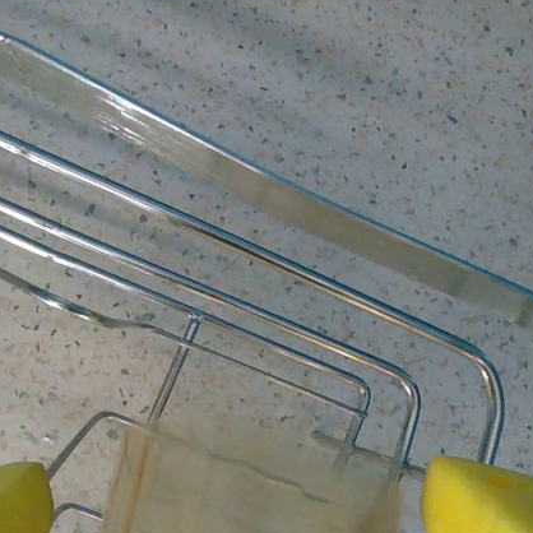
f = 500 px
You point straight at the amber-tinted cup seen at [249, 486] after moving 0.7 centimetres to the right and 7.0 centimetres down.
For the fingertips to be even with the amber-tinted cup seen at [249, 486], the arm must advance 6.5 centimetres.
